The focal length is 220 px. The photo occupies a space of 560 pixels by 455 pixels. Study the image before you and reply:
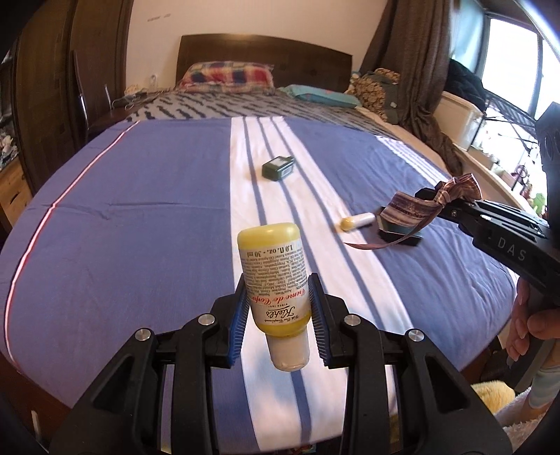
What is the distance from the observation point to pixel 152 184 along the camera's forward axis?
0.350m

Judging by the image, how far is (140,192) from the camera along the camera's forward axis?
32.8cm

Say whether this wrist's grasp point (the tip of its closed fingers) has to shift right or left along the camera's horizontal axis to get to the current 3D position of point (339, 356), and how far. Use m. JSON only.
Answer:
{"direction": "right", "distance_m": 0.020}

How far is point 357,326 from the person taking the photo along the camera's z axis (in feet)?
0.229

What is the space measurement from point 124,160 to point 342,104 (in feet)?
4.763

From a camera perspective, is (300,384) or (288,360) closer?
(288,360)

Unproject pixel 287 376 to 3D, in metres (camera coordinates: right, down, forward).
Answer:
(0.006, 0.138, 0.163)

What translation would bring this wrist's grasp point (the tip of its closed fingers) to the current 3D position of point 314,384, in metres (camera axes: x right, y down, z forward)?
(0.032, 0.112, 0.029)

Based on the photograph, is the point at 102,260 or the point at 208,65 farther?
the point at 208,65

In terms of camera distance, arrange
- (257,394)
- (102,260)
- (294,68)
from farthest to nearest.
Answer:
1. (294,68)
2. (102,260)
3. (257,394)

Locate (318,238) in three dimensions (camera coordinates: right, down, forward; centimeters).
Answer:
(5.4, 1.9, 30.8)

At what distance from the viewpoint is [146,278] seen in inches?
8.42

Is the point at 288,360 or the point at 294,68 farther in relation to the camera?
the point at 294,68

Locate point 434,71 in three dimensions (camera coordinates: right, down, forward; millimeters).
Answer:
(1007, -1017, 860)

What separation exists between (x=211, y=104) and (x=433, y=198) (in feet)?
3.701

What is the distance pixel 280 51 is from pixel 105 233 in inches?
71.20

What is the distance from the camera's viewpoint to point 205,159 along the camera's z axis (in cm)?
44.5

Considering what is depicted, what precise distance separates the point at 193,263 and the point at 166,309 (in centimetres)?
6.9

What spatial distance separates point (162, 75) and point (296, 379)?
2.069 m

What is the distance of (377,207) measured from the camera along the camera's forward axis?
0.398 metres

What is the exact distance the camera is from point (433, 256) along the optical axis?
0.302m

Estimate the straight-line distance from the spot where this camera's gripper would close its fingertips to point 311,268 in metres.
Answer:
0.143

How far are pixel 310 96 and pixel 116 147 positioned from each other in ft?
4.108

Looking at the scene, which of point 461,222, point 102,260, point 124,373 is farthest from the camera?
point 102,260

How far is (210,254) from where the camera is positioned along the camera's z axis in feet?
0.851

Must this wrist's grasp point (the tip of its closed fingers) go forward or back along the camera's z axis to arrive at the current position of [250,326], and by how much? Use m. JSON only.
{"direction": "forward", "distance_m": 0.068}

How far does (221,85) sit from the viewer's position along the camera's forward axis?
45.41 inches
